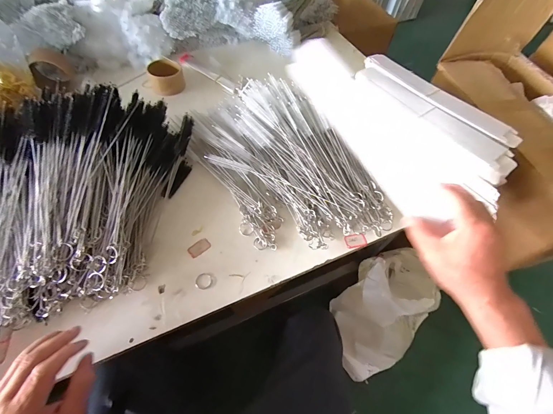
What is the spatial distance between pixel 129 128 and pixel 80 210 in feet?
0.513

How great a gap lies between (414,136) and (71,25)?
0.741 meters

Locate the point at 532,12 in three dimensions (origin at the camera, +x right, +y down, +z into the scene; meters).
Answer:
(0.654, -0.497, 0.669)

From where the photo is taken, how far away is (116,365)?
50.0cm

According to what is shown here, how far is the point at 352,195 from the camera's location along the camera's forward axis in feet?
1.548

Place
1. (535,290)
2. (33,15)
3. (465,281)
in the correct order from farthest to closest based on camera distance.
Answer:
(535,290) > (33,15) > (465,281)

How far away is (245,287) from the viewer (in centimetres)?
41.2

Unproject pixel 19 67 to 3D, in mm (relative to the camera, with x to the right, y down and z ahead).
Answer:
(-506, -276, 516)

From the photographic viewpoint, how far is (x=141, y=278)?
0.402 metres

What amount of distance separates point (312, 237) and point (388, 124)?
0.940 feet

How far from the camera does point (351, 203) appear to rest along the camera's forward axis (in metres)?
0.468

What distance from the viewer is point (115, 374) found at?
488 mm

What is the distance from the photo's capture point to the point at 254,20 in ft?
2.285

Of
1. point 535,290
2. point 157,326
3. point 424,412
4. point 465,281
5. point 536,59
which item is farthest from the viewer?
point 535,290

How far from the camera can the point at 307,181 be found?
1.594 ft

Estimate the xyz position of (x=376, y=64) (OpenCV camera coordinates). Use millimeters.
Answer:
(236, -335, 617)

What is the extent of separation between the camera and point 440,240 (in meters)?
0.318

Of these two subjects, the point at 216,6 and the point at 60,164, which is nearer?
the point at 60,164

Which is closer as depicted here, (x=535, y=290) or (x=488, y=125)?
(x=488, y=125)

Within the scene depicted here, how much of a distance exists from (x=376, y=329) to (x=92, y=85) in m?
0.766

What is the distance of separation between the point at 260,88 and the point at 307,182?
8.70 inches

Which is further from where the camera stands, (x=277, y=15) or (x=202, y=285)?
(x=277, y=15)

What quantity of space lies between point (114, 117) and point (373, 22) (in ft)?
3.936
